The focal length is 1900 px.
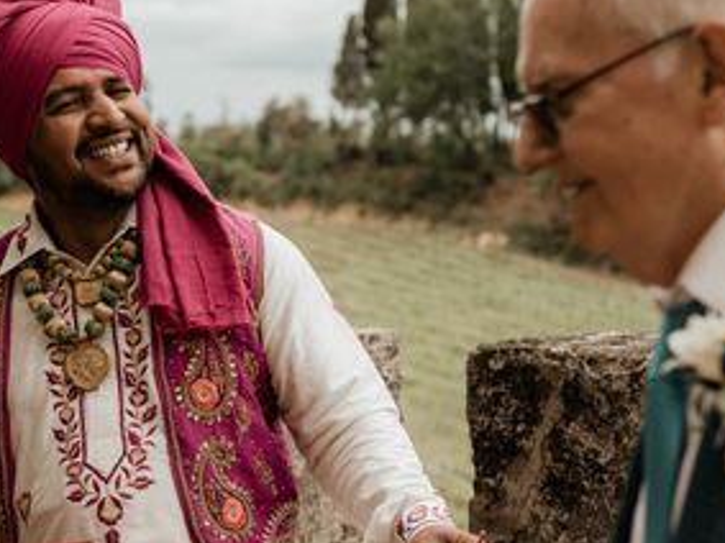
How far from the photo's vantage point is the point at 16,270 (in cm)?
320

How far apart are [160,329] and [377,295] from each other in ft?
42.1

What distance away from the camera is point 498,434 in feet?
13.0

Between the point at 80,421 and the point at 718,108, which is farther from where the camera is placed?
the point at 80,421

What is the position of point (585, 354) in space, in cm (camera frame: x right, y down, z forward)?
(44, 17, 379)

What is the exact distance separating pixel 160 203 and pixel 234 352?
29 cm

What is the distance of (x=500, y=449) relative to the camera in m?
3.95

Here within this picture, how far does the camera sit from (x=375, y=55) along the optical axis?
41755 mm

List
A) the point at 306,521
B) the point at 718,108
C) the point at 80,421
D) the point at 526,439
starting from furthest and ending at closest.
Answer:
the point at 306,521 > the point at 526,439 > the point at 80,421 > the point at 718,108

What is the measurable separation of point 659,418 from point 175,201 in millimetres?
1523

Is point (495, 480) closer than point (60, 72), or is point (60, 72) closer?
point (60, 72)

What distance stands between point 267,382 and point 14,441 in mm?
434

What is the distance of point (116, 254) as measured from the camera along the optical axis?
3153 millimetres

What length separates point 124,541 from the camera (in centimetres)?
298

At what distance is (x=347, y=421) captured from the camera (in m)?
3.12

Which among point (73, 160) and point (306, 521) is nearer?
point (73, 160)

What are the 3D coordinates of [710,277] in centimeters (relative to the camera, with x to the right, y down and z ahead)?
(31, 1, 173)

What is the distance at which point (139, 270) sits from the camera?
10.3 ft

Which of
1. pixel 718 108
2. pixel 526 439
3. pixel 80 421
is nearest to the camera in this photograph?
pixel 718 108

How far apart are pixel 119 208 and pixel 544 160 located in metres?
1.45

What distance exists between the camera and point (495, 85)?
36116 mm

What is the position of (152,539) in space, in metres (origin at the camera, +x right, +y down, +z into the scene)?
(-0.33, 0.42, 2.99)

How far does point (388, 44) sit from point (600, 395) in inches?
1469
